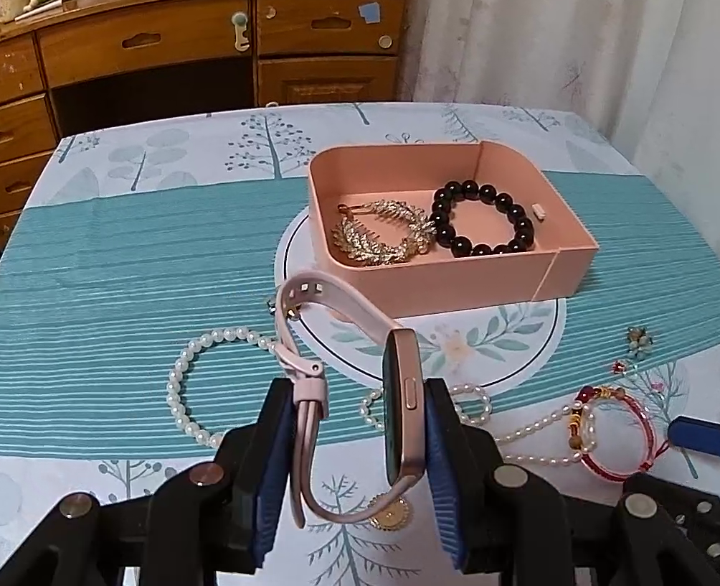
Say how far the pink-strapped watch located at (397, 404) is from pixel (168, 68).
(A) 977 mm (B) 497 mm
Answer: (A) 977 mm
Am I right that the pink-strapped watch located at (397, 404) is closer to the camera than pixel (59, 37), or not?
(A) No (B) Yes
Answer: (B) Yes
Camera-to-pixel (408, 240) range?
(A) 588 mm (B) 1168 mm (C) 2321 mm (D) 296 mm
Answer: (D) 296 mm
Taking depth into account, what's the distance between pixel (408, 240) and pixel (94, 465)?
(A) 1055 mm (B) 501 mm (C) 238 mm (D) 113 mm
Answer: (C) 238 mm
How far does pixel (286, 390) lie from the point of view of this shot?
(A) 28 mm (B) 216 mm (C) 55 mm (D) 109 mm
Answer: (D) 109 mm
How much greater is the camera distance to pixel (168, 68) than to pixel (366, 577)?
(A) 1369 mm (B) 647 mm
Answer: (B) 647 mm
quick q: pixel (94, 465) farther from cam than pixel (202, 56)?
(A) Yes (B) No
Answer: (B) No
